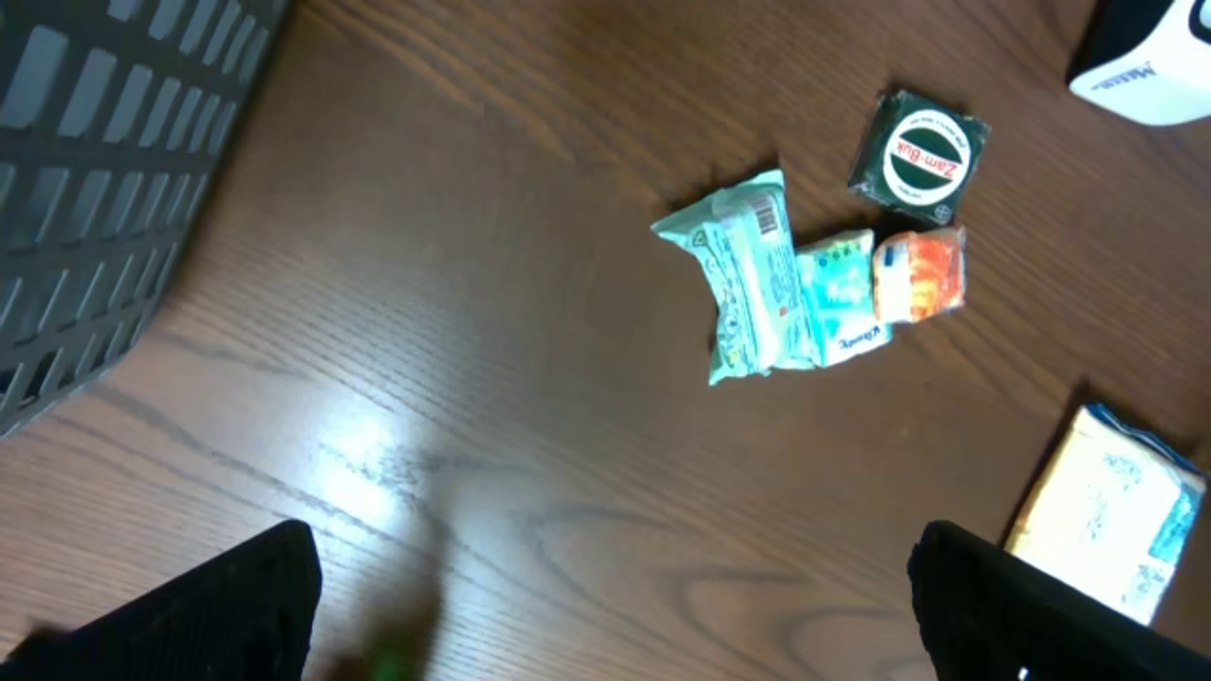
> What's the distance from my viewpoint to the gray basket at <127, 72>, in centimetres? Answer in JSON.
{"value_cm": 20.0}
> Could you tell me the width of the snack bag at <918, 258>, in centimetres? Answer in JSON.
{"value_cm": 5.5}
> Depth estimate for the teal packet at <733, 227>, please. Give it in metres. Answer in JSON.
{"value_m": 0.348}
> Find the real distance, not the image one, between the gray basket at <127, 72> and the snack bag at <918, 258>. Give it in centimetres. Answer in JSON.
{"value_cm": 37.2}
